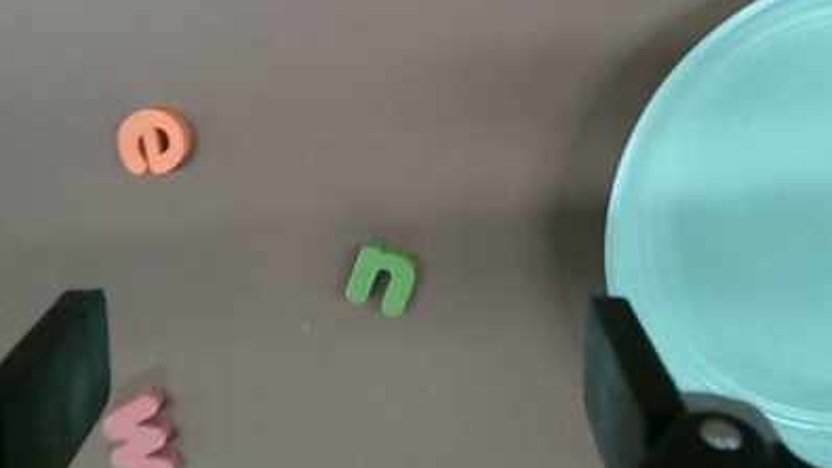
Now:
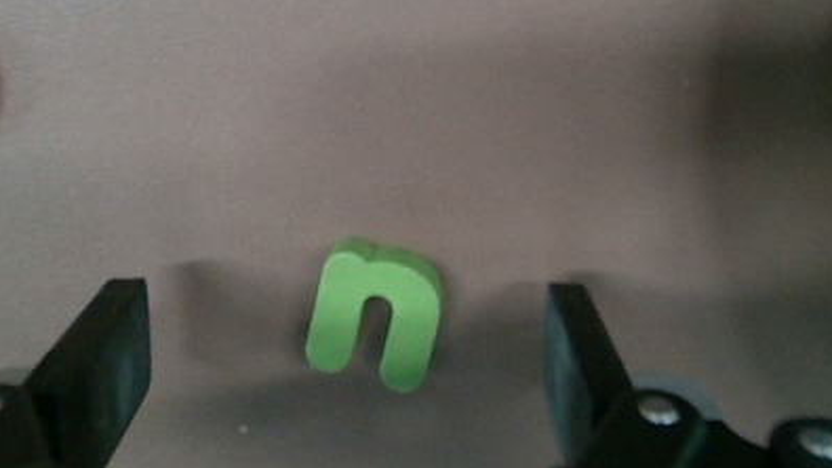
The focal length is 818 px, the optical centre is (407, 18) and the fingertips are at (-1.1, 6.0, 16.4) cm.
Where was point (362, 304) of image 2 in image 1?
[376, 273]
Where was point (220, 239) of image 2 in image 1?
[307, 232]
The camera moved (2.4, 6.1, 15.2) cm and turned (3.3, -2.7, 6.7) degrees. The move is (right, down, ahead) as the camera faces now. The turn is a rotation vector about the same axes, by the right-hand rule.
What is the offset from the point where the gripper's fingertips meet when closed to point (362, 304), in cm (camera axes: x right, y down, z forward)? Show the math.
In image 1: (376, 273)
Lens distortion: small
Corrected for the turn = (376, 273) rotated by (-3.3, 2.7, -6.7) degrees = (448, 325)
Disparity in x = 448 − 362 = 86 px
Pixels from centre = 448 − 407 = 41 px
Depth = (focal length × move right − pixels from centre × move ahead) ÷ disparity = (818 × 2.4 − 41 × 15.2) ÷ 86 = (1963.2 − 623.2) ÷ 86 = 1340 ÷ 86 = 15.6 cm
Right of the camera = (x − centre x) × depth ÷ focal length = (362 − 407) × 15.6 ÷ 818 = -0.9 cm
Down from the camera = (y − centre y) × depth ÷ focal length = (304 − 18) × 15.6 ÷ 818 = 5.5 cm
From the fingertips = (right, down, depth) − fingertips = (-0.9, 5.5, 15.6) − (-1.1, 6.0, 16.4) = (0.2, -0.5, -0.8) cm
Between the fingers? yes
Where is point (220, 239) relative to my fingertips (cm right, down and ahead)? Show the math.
In image 1: (307, 232)
Lens distortion: small
Corrected for the turn = (307, 232) rotated by (-3.3, 2.7, -6.7) degrees = (373, 290)
Disparity in x = 373 − 220 = 153 px
Pixels from centre = 373 − 407 = -34 px
Depth = (focal length × move right − pixels from centre × move ahead) ÷ disparity = (818 × 2.4 − (-34) × 15.2) ÷ 153 = (1963.2 − (-516.8)) ÷ 153 = 2480 ÷ 153 = 16.2 cm
Right of the camera = (x − centre x) × depth ÷ focal length = (220 − 407) × 16.2 ÷ 818 = -3.7 cm
Down from the camera = (y − centre y) × depth ÷ focal length = (239 − 18) × 16.2 ÷ 818 = 4.4 cm
From the fingertips = (right, down, depth) − fingertips = (-3.7, 4.4, 16.2) − (-1.1, 6.0, 16.4) = (-2.6, -1.6, -0.2) cm
Between the fingers? maybe
